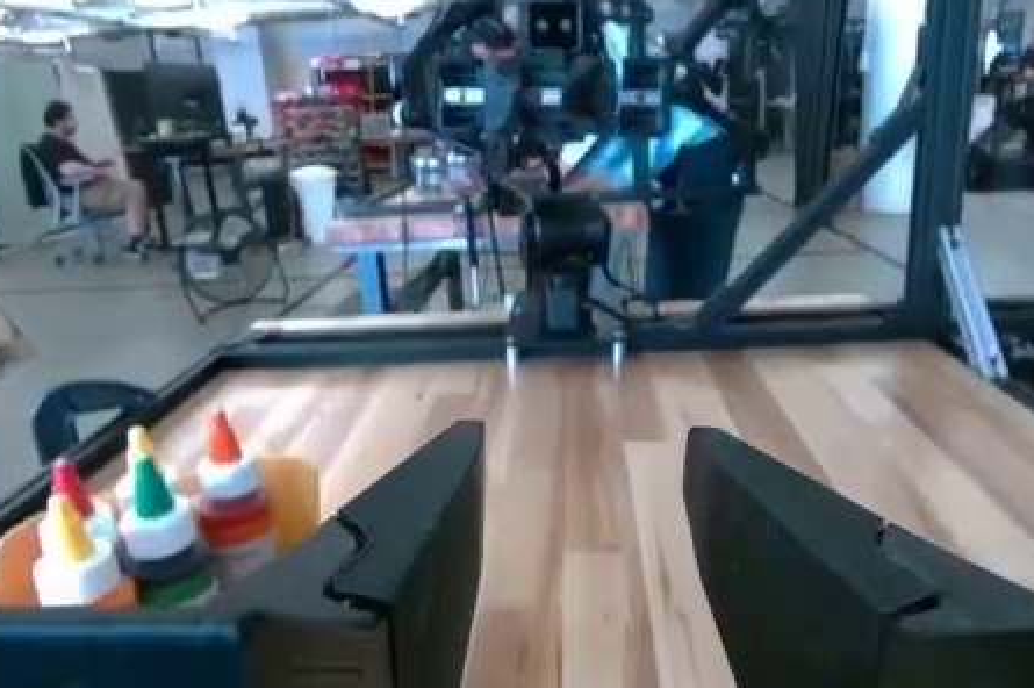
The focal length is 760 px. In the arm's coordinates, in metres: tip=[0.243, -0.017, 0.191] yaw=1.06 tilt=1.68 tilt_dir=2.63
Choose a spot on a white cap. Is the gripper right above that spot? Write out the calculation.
White cap: pixel (156, 538)
Where the gripper would land: below the picture
Gap right in the picture ≈ -0.173 m
Gap up in the picture ≈ 0.179 m
Picture right, in the arm's axes = (cos(yaw), sin(yaw)) = (cos(1.06), sin(1.06)) = (0.489, 0.872)
Picture up, in the arm's axes = (-sin(yaw), cos(yaw)) = (-0.872, 0.489)
Move = gap right × picture right + gap up × picture up = -0.173 × (0.489, 0.872) + 0.179 × (-0.872, 0.489) = (-0.241, -0.063) m
New position = tip + move = (0.243, -0.017) + (-0.241, -0.063) = (0.002, -0.080) m
Length of the move = √((-0.241)² + (-0.063)²) = 0.249 m
Lined up (within 0.02 m)? 0.249 ≥ 0.02, so no
